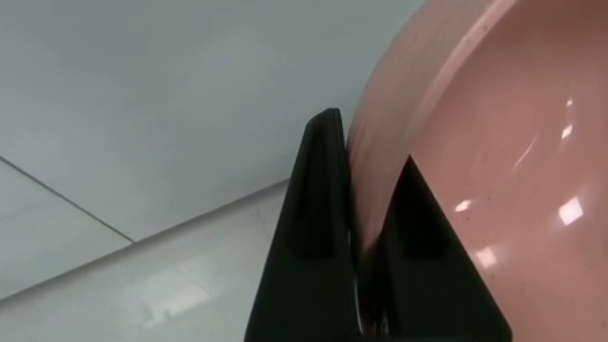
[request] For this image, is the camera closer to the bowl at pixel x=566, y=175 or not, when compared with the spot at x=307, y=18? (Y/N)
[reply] Y.
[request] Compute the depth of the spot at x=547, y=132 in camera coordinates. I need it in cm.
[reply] Around 16.2 cm.
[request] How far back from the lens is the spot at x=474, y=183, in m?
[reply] Close to 0.167 m.
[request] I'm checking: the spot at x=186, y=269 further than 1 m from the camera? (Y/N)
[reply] N.
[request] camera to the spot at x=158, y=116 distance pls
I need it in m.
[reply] 0.329 m from the camera.
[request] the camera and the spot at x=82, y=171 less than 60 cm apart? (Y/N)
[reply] Y.
